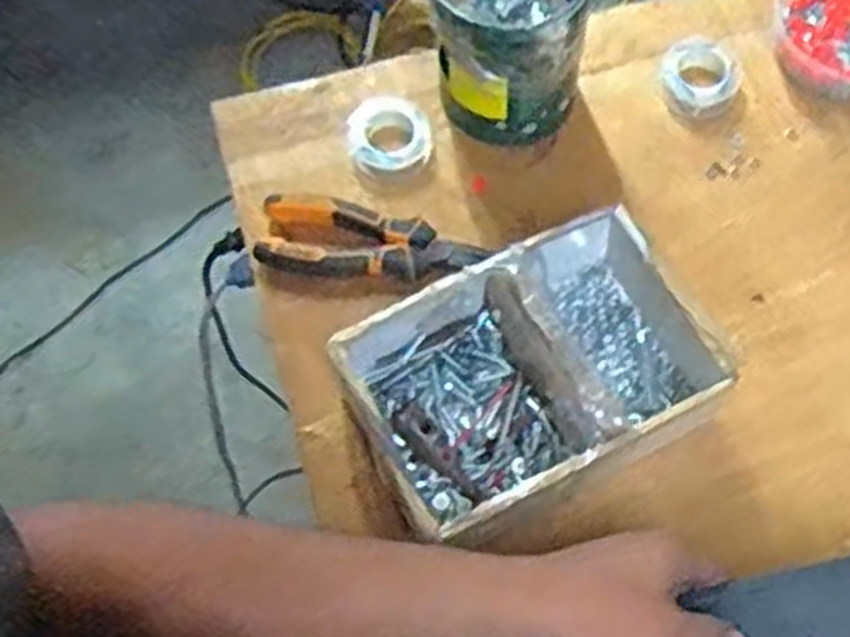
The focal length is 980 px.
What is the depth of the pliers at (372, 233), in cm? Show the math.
Edge pixels: (271, 231), (493, 254)
Physical span parallel to the image plane ≈ 16.0 cm
Span in the image = √((493 - 271)² + (254 - 231)²) = 223 px
Depth = focal length · physical span / span in the image = 980 · 16.0 / 223 = 70.3 cm
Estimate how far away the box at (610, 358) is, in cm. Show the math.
Edge pixels: (374, 457), (684, 296)
Physical span parallel to the image plane ≈ 23.0 cm
Span in the image = √((684 - 374)² + (457 - 296)²) = 349 px
Depth = focal length · physical span / span in the image = 980 · 23.0 / 349 = 64.6 cm
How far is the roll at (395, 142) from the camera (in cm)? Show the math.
Edge pixels: (346, 137), (433, 137)
Physical span parallel to the image plane ≈ 6.6 cm
Span in the image = 433 - 346 = 87 px
Depth = focal length · physical span / span in the image = 980 · 6.6 / 87 = 74.3 cm
